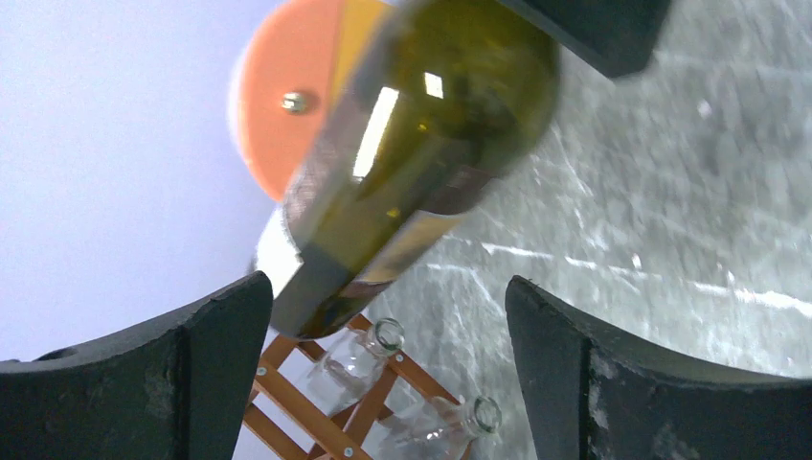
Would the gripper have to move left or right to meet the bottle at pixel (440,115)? right
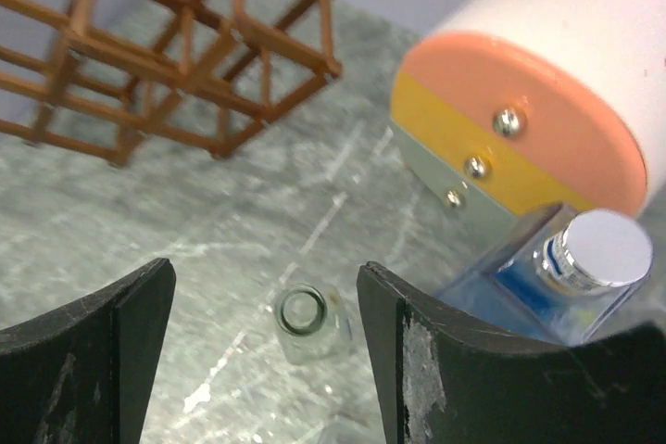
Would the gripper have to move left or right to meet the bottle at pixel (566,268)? right
